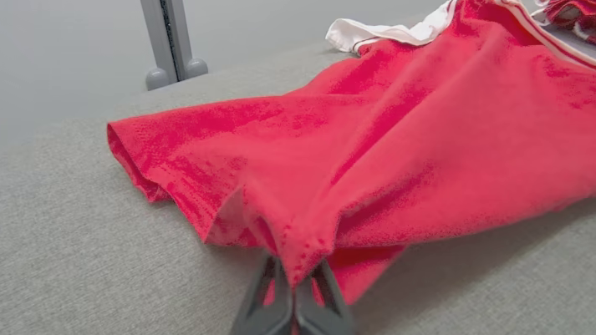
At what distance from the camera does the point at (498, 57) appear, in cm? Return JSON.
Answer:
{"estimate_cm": 32.6}
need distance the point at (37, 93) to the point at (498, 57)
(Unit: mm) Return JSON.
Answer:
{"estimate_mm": 610}
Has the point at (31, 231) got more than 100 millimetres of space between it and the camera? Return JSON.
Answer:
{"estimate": true}
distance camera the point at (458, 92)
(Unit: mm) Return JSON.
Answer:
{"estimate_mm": 260}
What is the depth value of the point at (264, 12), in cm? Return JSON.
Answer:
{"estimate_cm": 75.3}
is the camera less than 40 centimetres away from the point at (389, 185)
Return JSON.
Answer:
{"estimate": true}
